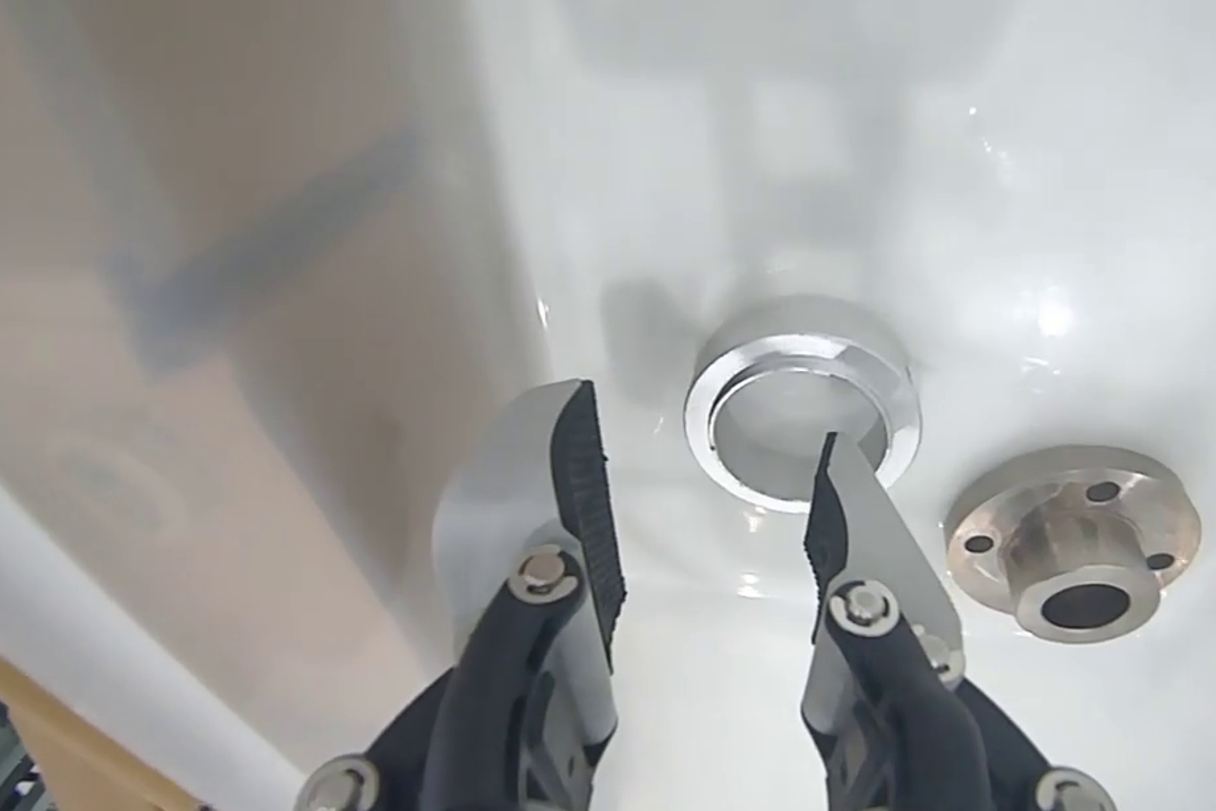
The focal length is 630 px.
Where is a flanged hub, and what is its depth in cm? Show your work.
Position in the image: (1075, 540)
Opposite edges: (1018, 624), (1121, 450)
Span in the image = √((1121 − 1018)² + (624 − 450)²) = 202 px
Physical span ≈ 4.5 cm
Depth = focal length × physical span ÷ span in the image = 630 × 4.5 ÷ 202 = 14.0 cm
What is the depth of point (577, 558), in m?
0.09
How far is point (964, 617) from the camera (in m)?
0.18
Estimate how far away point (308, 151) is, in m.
0.08
